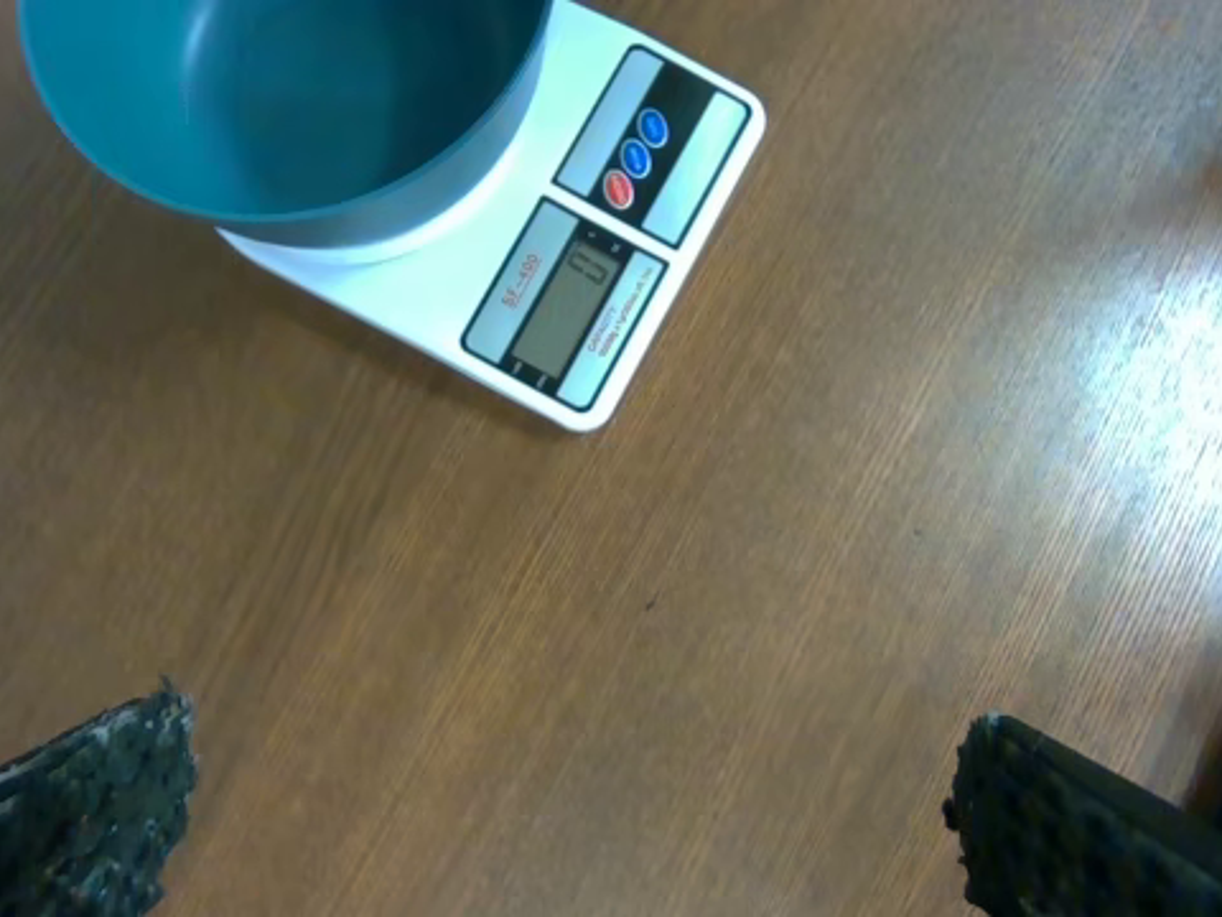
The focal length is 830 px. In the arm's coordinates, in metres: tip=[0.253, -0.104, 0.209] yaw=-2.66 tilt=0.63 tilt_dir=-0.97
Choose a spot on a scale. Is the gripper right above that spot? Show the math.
Scale: at (525, 289)
Spot straight below the gripper: (634, 650)
Offset right in the picture ≈ -0.041 m
Offset up in the picture ≈ 0.135 m
Picture right, in the arm's axes = (cos(yaw), sin(yaw)) = (cos(-2.66), sin(-2.66)) = (-0.886, -0.463)
Picture up, in the arm's axes = (-sin(yaw), cos(yaw)) = (0.463, -0.886)
Move = offset right × picture right + offset up × picture up = -0.041 × (-0.886, -0.463) + 0.135 × (0.463, -0.886) = (0.099, -0.101) m
Target = tip + move = (0.253, -0.104) + (0.099, -0.101) = (0.352, -0.205) m
Distance to move = √(0.099² + (-0.101)²) = 0.141 m
Lined up (within 0.02 m)? 0.141 ≥ 0.02, so no
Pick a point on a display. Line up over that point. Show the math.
Display: at (581, 281)
Spot straight below the gripper: (634, 650)
Offset right in the picture ≈ -0.020 m
Offset up in the picture ≈ 0.139 m
Picture right, in the arm's axes = (cos(yaw), sin(yaw)) = (cos(-2.66), sin(-2.66)) = (-0.886, -0.463)
Picture up, in the arm's axes = (-sin(yaw), cos(yaw)) = (0.463, -0.886)
Move = offset right × picture right + offset up × picture up = -0.020 × (-0.886, -0.463) + 0.139 × (0.463, -0.886) = (0.082, -0.114) m
Target = tip + move = (0.253, -0.104) + (0.082, -0.114) = (0.335, -0.218) m
Distance to move = √(0.082² + (-0.114)²) = 0.140 m
Lined up before moving (within 0.02 m)? 0.140 ≥ 0.02, so no
